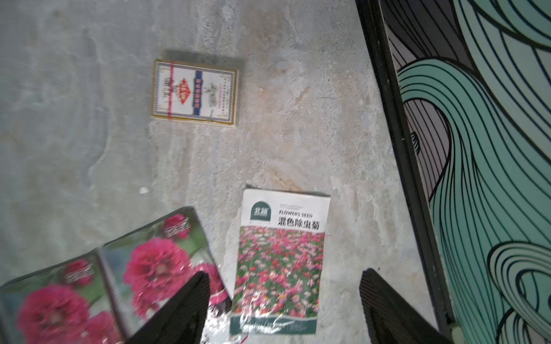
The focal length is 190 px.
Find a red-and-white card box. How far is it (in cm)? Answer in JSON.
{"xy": [195, 92], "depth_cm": 21.7}
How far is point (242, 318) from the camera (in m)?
0.25
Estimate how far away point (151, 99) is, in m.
0.23
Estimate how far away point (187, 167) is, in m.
0.23
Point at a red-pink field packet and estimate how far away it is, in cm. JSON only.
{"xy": [280, 261], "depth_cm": 25.5}
